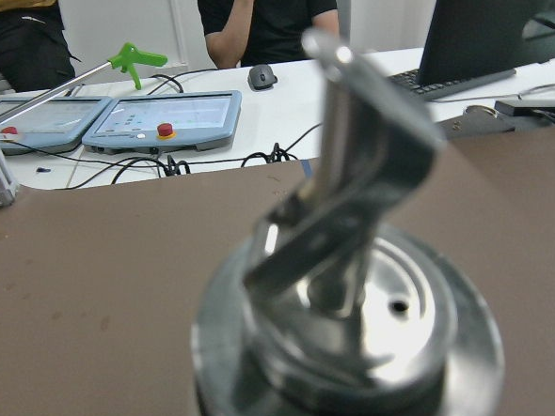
How much distance separates the camera from the spot at pixel (7, 64)? Roughly is fine. Close to 130 centimetres.
If I'm looking through this camera, how far away is the spot at pixel (512, 369)? Roughly is fine. It's 33 centimetres away.
Compared with the spot at pixel (345, 284), is the spot at pixel (212, 96) closer to the camera? no
the depth at the spot at pixel (329, 167)? Roughly is fine. About 13 centimetres.
Looking at this photo, what's the depth of the spot at pixel (317, 409)? Roughly is fine. Its depth is about 14 centimetres.
